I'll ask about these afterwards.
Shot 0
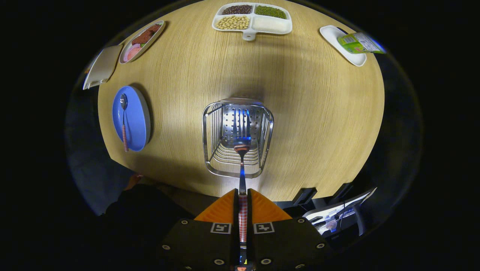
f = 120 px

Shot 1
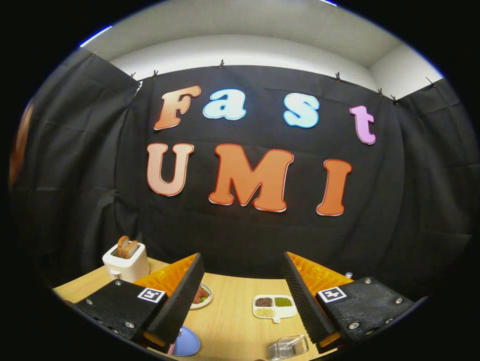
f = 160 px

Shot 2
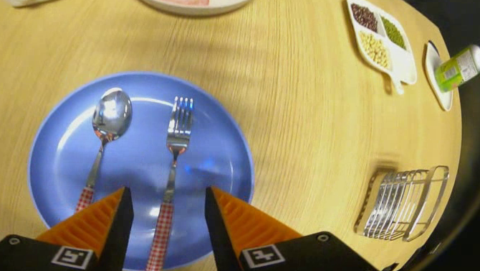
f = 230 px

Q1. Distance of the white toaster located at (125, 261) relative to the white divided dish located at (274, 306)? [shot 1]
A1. 52.0 centimetres.

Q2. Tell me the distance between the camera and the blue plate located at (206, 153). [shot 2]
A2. 21.6 centimetres.

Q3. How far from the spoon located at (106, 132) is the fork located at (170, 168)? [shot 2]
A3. 7.2 centimetres.

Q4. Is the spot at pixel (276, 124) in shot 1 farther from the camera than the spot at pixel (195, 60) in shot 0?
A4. Yep.

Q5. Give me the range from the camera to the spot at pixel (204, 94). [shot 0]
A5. 20.8 centimetres.

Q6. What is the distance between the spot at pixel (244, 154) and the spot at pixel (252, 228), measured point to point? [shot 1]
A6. 39.6 centimetres.

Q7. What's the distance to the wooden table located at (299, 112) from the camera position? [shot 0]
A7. 20.4 centimetres.

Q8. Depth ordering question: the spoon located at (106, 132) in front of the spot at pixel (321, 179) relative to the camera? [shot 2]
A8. Yep.

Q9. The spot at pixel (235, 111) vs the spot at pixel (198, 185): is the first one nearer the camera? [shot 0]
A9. Yep.

